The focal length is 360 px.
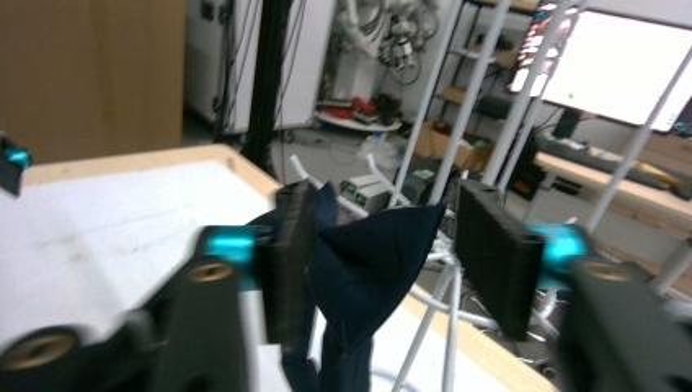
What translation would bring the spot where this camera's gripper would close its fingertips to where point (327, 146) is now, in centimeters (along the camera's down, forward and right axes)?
(-38.5, 263.5, -15.7)

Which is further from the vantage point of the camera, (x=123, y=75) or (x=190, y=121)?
(x=190, y=121)

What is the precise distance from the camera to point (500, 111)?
274.3 centimetres

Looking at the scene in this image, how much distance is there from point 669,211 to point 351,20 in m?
2.27

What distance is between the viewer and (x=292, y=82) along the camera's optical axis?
2.42 meters

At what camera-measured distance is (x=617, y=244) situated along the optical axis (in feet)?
5.22

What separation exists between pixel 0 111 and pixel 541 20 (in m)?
2.24

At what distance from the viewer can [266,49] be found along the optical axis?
4.356ft

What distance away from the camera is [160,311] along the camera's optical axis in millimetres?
62

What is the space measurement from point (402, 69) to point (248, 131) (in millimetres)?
2208

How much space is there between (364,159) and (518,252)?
2620mm

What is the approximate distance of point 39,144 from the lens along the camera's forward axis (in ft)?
5.26

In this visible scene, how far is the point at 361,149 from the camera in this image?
2.77 m

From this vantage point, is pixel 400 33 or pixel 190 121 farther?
pixel 400 33

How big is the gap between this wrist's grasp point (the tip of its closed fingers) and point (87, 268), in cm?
39.7

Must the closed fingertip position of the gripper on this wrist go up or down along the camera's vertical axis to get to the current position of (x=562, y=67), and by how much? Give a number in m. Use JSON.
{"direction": "up", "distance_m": 0.509}

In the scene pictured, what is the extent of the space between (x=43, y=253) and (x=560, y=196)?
1.80 metres

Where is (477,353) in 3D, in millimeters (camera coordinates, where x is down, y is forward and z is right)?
(181, 403, 149)

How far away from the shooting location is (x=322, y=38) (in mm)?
2427

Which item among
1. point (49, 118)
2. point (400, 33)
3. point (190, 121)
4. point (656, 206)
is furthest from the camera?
point (400, 33)

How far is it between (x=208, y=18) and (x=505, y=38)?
2.23m

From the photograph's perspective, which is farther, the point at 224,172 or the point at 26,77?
the point at 26,77

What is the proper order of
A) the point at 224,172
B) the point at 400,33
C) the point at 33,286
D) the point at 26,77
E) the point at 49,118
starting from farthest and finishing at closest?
the point at 400,33 > the point at 49,118 > the point at 26,77 > the point at 224,172 > the point at 33,286

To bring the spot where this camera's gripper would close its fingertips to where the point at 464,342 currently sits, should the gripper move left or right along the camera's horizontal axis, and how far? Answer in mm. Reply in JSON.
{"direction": "right", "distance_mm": 130}

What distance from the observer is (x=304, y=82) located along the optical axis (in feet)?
8.23

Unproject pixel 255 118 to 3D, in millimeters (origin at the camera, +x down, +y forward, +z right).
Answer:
(-316, 1459, -374)

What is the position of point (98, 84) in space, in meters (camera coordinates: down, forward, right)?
(-0.514, 1.627, -1.145)
